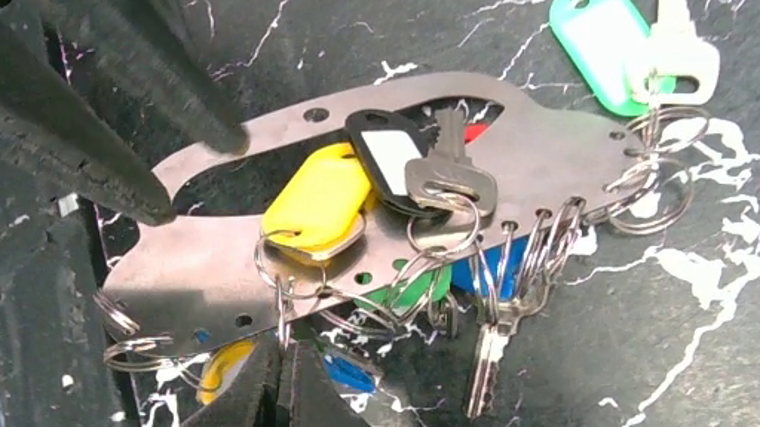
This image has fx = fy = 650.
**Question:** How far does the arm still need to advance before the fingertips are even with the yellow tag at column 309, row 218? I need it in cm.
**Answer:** 3.0

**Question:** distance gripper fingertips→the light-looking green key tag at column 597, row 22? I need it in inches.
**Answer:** 5.5

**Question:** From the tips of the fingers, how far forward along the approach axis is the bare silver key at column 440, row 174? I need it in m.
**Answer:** 0.042

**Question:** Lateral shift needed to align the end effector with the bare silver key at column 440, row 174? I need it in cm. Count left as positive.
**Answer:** -4.0

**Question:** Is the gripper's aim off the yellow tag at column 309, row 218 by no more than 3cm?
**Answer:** yep

